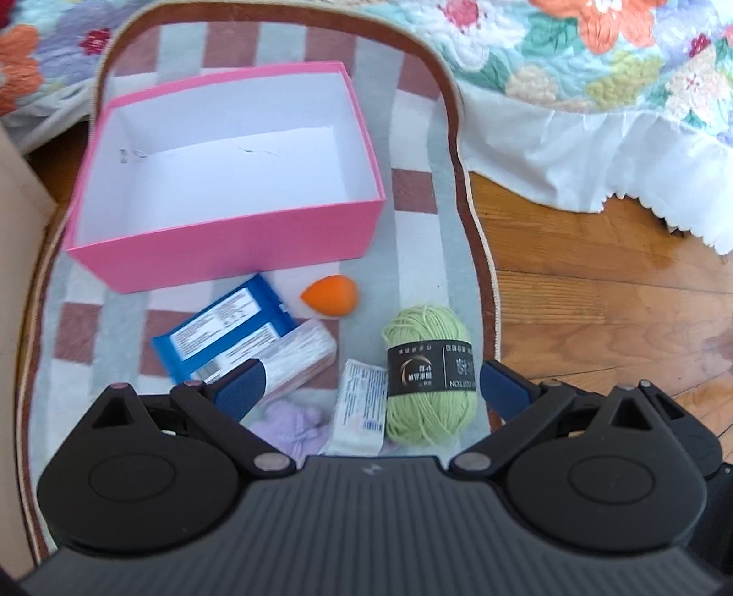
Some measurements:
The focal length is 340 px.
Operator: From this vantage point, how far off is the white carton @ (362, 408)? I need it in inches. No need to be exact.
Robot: 11 in
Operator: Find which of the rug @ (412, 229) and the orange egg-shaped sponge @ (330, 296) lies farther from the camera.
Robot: the rug
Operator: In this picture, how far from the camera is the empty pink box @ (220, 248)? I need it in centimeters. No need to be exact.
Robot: 27 cm
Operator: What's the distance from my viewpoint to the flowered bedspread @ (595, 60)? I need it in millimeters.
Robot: 261 mm
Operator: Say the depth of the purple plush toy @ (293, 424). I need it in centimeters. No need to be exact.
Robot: 26 cm
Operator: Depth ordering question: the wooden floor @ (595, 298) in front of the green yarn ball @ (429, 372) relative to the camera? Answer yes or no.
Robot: no
